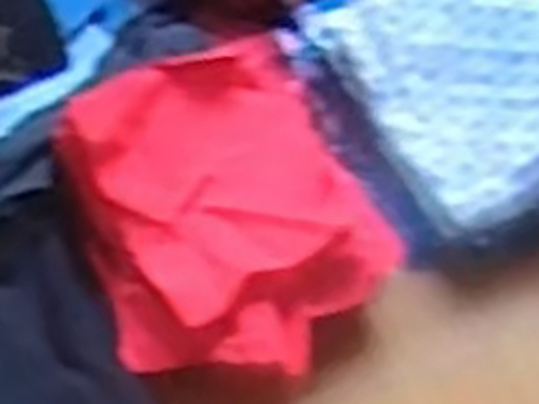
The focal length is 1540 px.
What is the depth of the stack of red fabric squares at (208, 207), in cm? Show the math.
Edges: (188, 54), (291, 378)
Real span ≈ 9.3 cm
Span in the image = √((291 - 188)² + (378 - 54)²) = 340 px
Depth = focal length × real span / span in the image = 1540 × 9.3 / 340 = 42.1 cm
